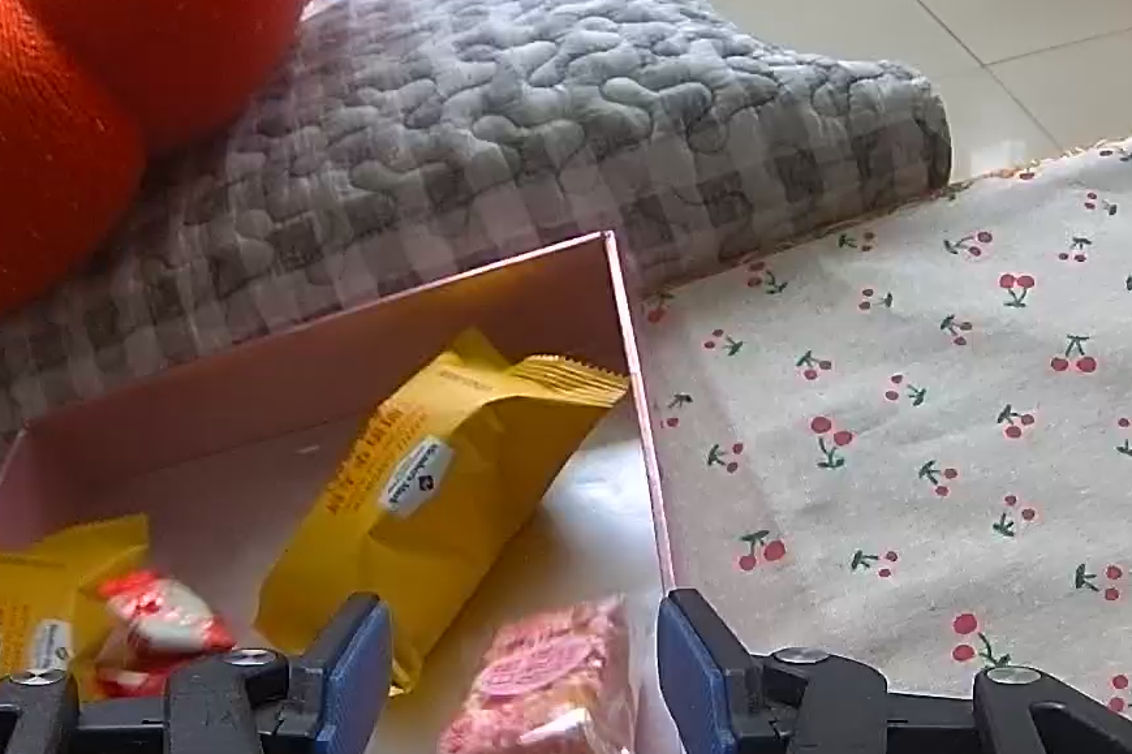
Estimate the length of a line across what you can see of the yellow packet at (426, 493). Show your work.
Real size: about 5.2 cm
Edges: (355, 442), (502, 548)
Apparent size = sqrt((502 - 355)^2 + (548 - 442)^2) = 181 px
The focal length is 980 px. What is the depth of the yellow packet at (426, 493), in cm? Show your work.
Depth = focal length * real size / apparent size = 980 * 5.2 / 181 = 28.2 cm
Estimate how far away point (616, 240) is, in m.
0.314
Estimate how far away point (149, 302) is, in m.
0.368
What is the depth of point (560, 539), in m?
0.289
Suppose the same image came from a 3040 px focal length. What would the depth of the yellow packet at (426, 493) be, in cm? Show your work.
Depth = focal length * real size / apparent size = 3040 * 5.2 / 181 = 87.3 cm
